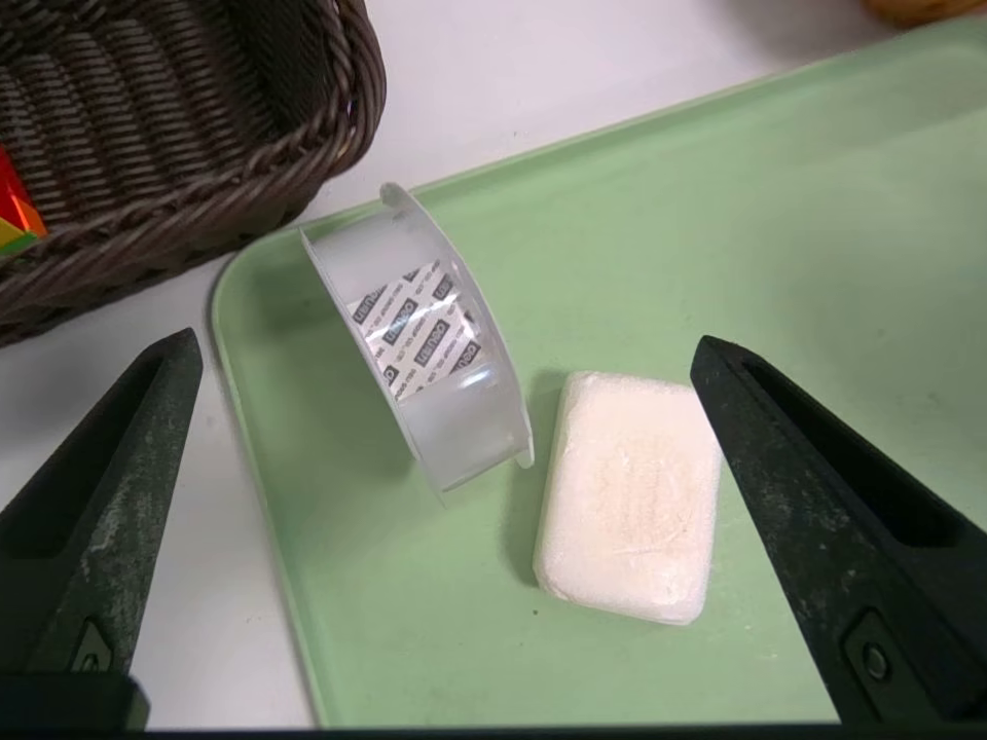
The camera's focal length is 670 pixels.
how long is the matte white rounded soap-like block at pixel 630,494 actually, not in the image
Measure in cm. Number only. 8.5
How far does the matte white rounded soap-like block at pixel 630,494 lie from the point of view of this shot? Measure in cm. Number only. 23.6
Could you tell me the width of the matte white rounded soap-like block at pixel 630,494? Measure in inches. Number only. 2.4
